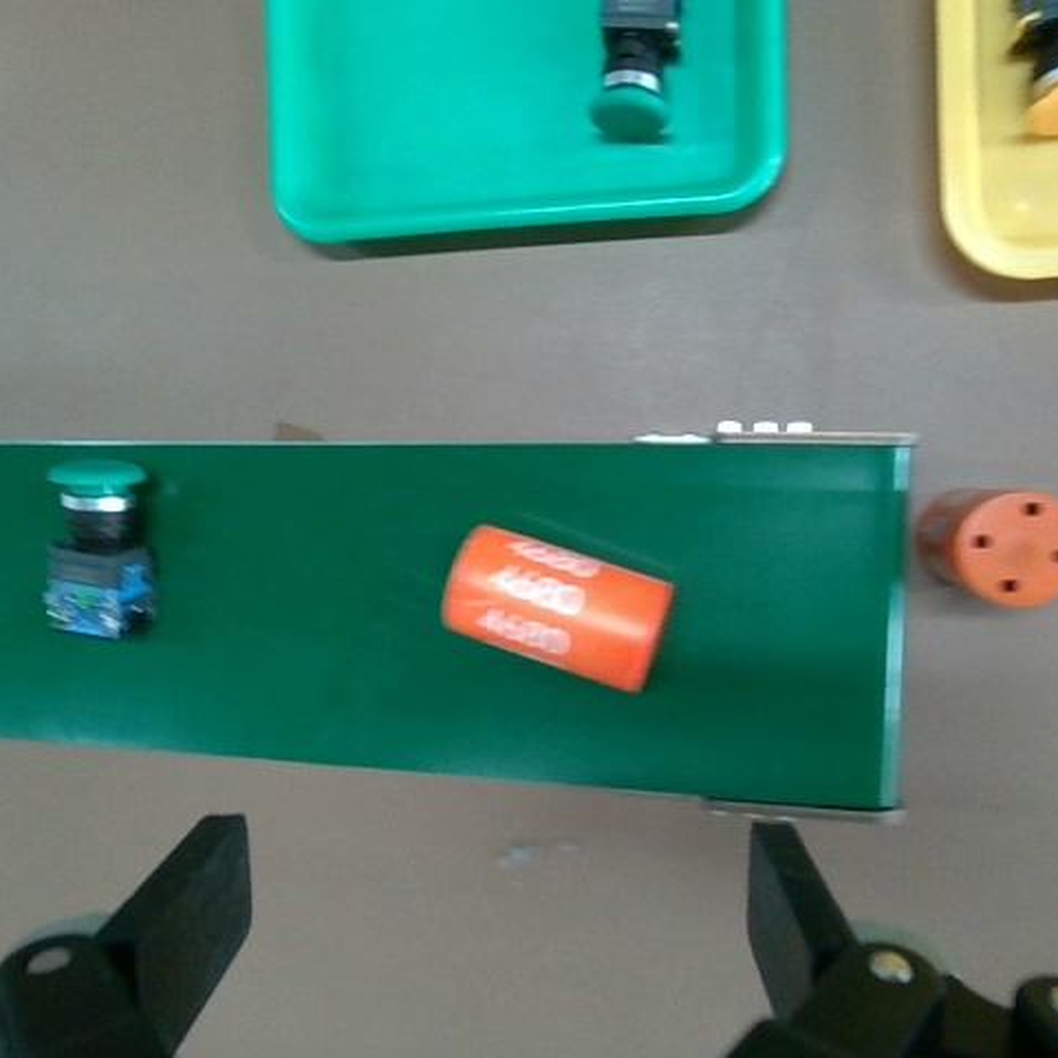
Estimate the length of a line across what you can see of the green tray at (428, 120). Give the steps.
Real span ≈ 25.2 cm
Edges: (272, 121), (783, 121)
Span in the image = 783 - 272 = 511 px
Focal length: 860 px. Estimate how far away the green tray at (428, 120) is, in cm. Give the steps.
Distance from the camera = focal length * real span / span in the image = 860 * 25.2 / 511 = 42.4 cm
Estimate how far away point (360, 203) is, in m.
0.446
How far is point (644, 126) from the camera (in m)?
0.404
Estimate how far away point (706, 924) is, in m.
0.437
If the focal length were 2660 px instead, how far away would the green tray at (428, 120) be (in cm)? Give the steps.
Distance from the camera = focal length * real span / span in the image = 2660 * 25.2 / 511 = 131.2 cm
